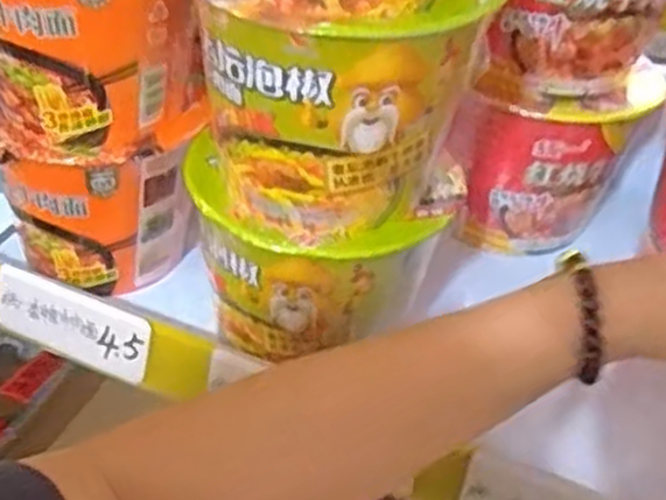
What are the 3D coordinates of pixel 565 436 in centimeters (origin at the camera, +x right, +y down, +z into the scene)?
(11.0, 9.1, 45.1)

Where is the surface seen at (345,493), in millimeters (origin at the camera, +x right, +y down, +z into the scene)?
(4, 97, 352)

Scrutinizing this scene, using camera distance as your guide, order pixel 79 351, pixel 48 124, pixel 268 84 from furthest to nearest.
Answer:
pixel 79 351
pixel 48 124
pixel 268 84

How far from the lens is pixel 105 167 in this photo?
0.430 m

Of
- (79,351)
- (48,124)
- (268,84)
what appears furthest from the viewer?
(79,351)

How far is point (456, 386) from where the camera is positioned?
1.121 ft

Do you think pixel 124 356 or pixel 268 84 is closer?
pixel 268 84

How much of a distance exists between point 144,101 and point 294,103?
0.112 metres

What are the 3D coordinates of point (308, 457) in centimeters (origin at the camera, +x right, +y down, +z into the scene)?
(-1.0, 8.1, 34.3)

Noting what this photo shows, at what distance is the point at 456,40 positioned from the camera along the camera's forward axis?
1.144ft

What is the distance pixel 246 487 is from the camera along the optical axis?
340mm

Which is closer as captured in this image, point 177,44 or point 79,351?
point 177,44

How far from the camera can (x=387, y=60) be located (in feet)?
1.108

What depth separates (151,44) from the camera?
16.29 inches

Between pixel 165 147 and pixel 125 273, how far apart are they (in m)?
0.091

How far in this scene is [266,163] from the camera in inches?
15.02

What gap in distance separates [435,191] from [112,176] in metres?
0.160

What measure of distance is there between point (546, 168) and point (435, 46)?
20.8 centimetres

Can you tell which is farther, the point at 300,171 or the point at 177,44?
the point at 177,44

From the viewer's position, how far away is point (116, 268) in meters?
0.490

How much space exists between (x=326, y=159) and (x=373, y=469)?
0.127 metres

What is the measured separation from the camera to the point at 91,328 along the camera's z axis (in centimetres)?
46.9

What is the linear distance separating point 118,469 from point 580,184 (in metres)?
0.332
